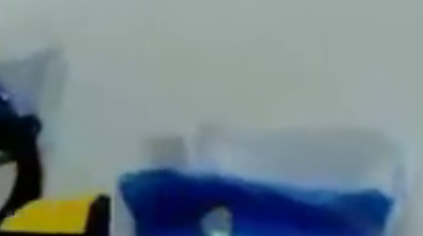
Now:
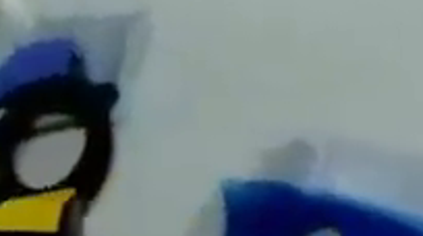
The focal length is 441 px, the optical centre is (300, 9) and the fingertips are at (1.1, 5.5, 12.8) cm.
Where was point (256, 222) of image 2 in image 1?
[155, 211]
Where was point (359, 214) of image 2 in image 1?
[244, 190]
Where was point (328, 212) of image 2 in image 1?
[216, 192]
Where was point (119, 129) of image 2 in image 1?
[45, 156]
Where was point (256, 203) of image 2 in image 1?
[150, 193]
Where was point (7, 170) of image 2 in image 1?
out of view
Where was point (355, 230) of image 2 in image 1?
[243, 207]
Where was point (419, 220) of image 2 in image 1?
[295, 188]
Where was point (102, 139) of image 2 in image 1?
[31, 167]
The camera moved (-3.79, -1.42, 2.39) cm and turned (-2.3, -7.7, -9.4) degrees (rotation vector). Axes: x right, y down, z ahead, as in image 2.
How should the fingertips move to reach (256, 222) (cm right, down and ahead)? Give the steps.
Same point in image 1: (155, 211)
Lens distortion: too large to triangulate
Estimated depth ≈ 17.8 cm
Right of the camera ≈ -2.0 cm
Down from the camera ≈ 9.4 cm
From the fingertips = (right, down, depth) - fingertips = (-2.0, 9.4, 17.8) - (1.1, 5.5, 12.8) = (-3.1, 3.9, 5.0) cm
Between the fingers? no
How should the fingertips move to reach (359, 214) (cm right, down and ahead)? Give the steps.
Same point in image 1: (244, 190)
Lens distortion: too large to triangulate
Estimated depth ≈ 16.7 cm
Right of the camera ≈ 2.4 cm
Down from the camera ≈ 8.5 cm
From the fingertips = (right, down, depth) - fingertips = (2.4, 8.5, 16.7) - (1.1, 5.5, 12.8) = (1.3, 3.0, 3.9) cm
Between the fingers? no
